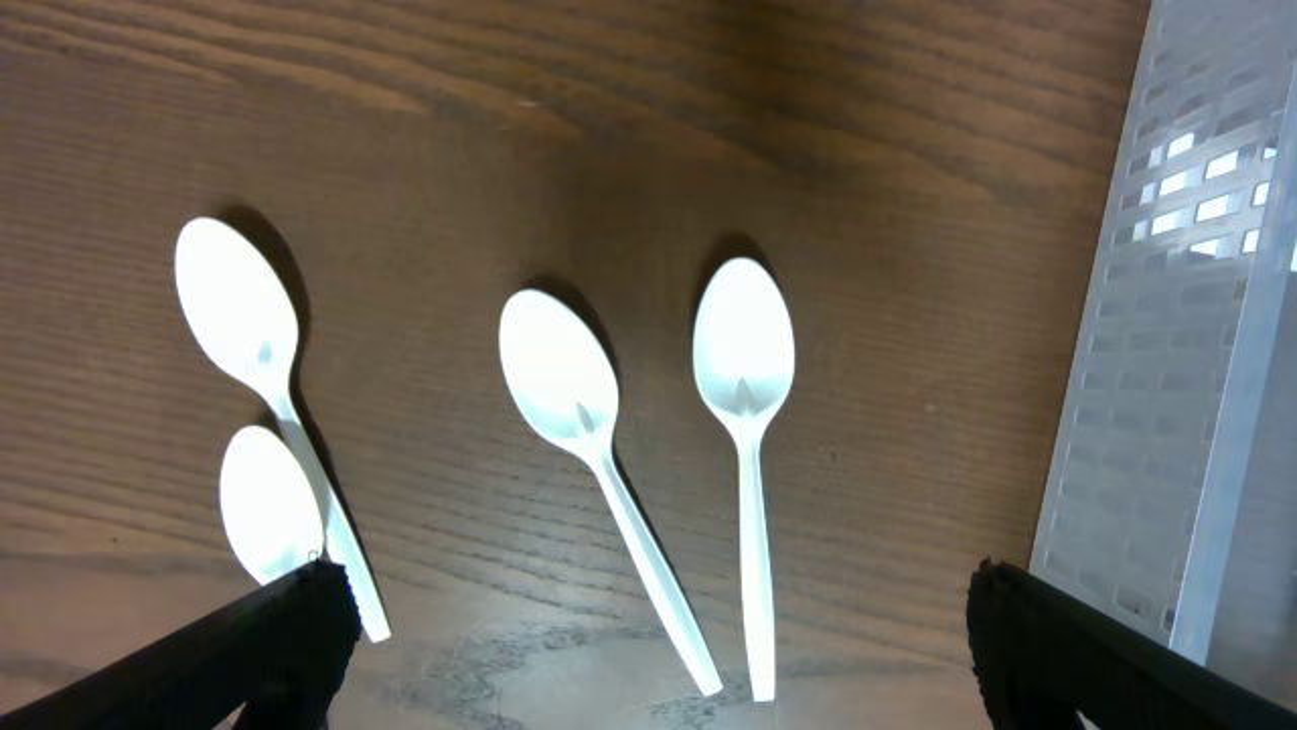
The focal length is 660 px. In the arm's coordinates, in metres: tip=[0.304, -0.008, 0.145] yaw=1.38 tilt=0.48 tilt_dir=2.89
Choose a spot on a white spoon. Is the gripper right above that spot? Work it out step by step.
White spoon: pixel (268, 497)
Spot straight below the gripper: (639, 464)
Gap right in the picture ≈ -0.136 m
Gap up in the picture ≈ -0.012 m
Picture right, in the arm's axes = (cos(yaw), sin(yaw)) = (cos(1.38), sin(1.38)) = (0.190, 0.982)
Picture up, in the arm's axes = (-sin(yaw), cos(yaw)) = (-0.982, 0.190)
Move = gap right * picture right + gap up * picture up = -0.136 * (0.190, 0.982) + (-0.012) * (-0.982, 0.190) = (-0.014, -0.136) m
Target = tip + move = (0.304, -0.008) + (-0.014, -0.136) = (0.290, -0.144) m
Length of the move = sqrt((-0.014)^2 + (-0.136)^2) = 0.137 m
Lined up (within 0.02 m)? 0.137 >= 0.02, so no
